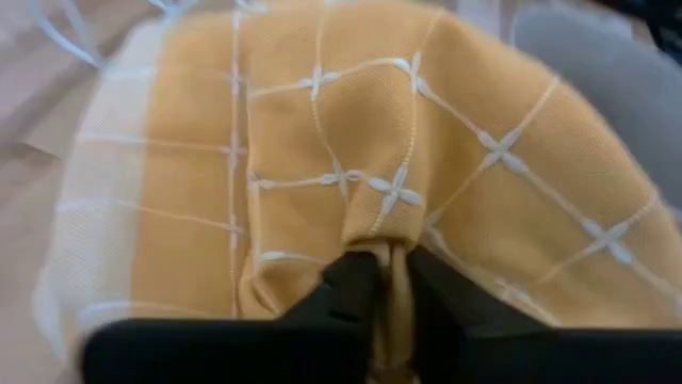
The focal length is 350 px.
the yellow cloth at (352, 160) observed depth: 11.0 centimetres
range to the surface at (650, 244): 10.0 centimetres
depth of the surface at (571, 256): 10.6 centimetres
